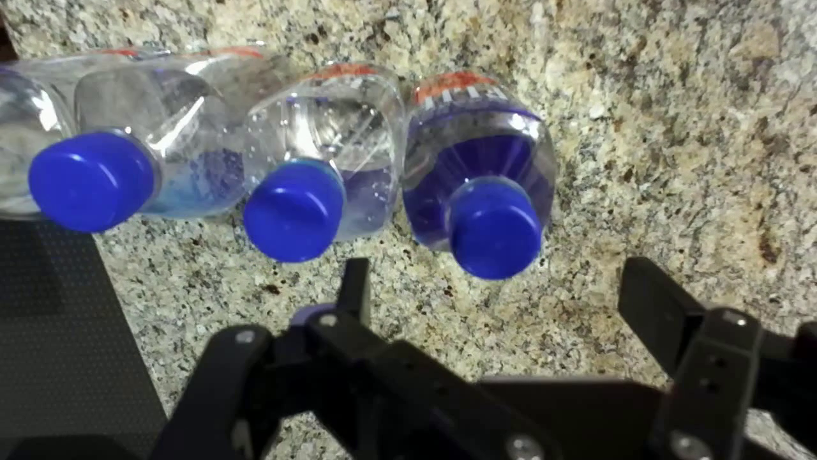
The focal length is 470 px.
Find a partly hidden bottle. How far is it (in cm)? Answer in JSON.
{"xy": [151, 161], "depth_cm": 15.9}
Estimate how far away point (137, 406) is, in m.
1.627
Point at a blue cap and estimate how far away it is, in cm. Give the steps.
Position in the image: (92, 177)
Edges: (77, 136), (108, 228)
Size in pixels = √((108 − 77)² + (228 − 136)²) = 97 px
Real size ≈ 3.0 cm
Depth = focal length × real size ÷ size in pixels = 470 × 3.0 ÷ 97 = 14.5 cm
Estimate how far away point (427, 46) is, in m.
0.294
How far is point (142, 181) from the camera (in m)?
0.152
